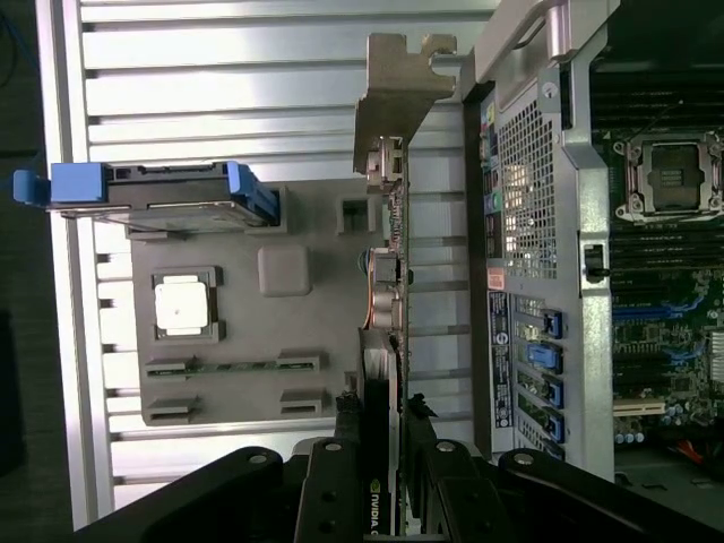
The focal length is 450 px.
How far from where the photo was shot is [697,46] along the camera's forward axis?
13.27 inches

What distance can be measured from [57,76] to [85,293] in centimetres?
19.2

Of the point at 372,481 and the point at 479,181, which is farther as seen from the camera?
the point at 479,181

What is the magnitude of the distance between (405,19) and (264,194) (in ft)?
0.71

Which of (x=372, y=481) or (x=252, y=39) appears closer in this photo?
(x=372, y=481)

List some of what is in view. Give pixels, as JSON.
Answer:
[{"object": "silvery metal bracket", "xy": [396, 91]}]

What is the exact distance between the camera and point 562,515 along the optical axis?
0.09 metres

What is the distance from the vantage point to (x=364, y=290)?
1.291ft

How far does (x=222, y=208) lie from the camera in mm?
253

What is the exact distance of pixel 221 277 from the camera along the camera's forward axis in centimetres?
38.6

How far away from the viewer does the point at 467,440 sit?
1.324ft

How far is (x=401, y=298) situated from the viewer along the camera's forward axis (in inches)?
5.70

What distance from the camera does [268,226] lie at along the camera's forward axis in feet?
1.16

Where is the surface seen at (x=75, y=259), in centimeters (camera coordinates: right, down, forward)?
(-25.4, -1.5, 39.2)

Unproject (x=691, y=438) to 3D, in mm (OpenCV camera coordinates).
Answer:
(279, 136, 371)

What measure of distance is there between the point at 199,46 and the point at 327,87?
4.62 inches

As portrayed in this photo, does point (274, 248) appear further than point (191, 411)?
No

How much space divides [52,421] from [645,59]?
5.148 ft
